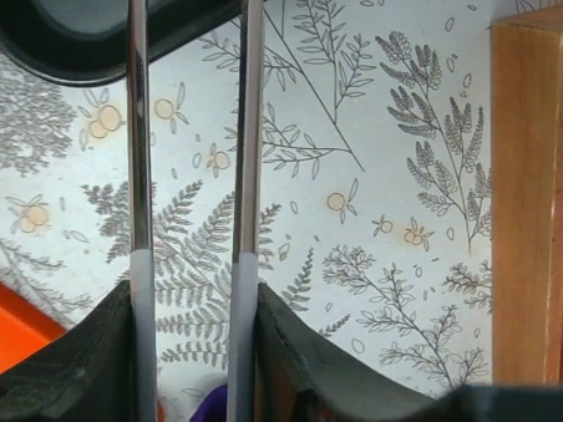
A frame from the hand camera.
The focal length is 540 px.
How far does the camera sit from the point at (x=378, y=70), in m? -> 0.232 m
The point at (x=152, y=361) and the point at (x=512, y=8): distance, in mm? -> 199 mm
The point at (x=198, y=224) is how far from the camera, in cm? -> 25.1 cm
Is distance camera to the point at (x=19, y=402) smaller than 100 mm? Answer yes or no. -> Yes
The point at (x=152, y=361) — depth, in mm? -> 114 mm
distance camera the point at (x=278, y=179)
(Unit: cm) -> 24.6 cm
